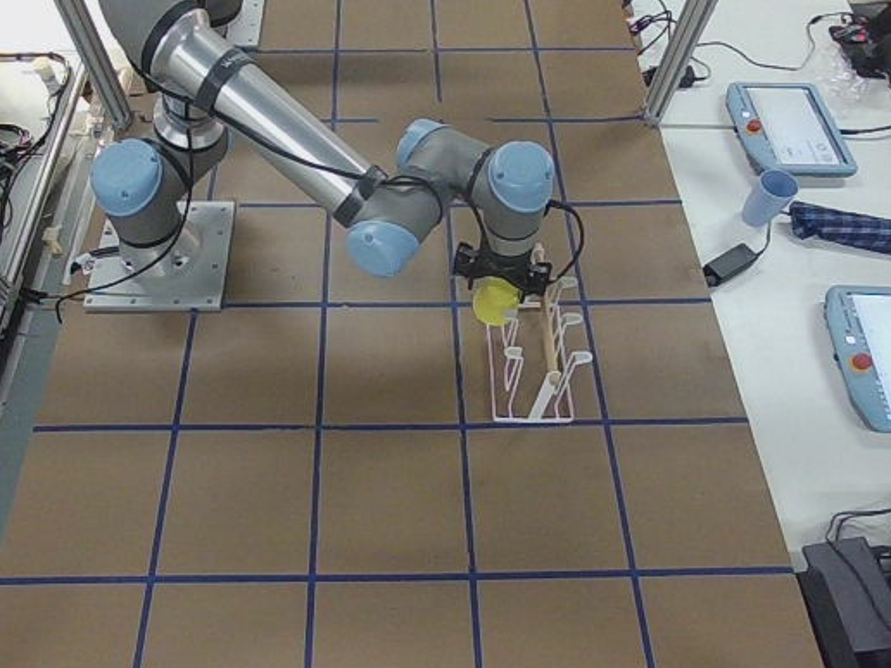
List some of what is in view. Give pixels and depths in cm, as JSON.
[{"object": "black power adapter", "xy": [736, 258], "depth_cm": 129.6}, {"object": "blue cup on desk", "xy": [770, 192], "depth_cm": 129.4}]
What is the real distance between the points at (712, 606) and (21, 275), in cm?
207.5
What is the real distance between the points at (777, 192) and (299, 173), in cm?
108.3
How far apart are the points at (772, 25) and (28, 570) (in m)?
2.102
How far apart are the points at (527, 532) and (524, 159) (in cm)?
56.2
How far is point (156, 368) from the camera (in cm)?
111.9
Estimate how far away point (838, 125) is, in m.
1.485
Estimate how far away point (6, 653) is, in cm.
89.6
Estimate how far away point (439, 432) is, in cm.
105.5
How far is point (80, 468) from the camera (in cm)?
102.8
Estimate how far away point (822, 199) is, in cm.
139.3
